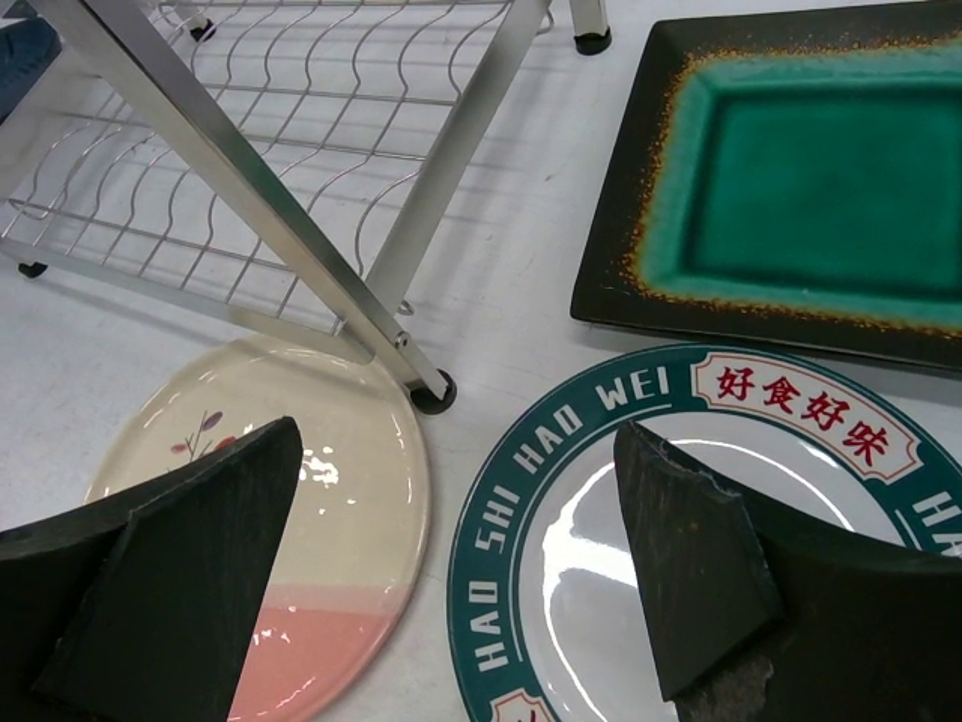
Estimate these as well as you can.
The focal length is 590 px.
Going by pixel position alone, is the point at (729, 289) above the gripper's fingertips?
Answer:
yes
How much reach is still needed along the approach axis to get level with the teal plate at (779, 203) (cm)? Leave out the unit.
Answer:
16.1
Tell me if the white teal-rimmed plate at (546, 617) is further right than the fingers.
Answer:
yes
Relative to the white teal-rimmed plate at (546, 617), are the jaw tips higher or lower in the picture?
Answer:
higher
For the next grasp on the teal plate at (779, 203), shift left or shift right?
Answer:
right
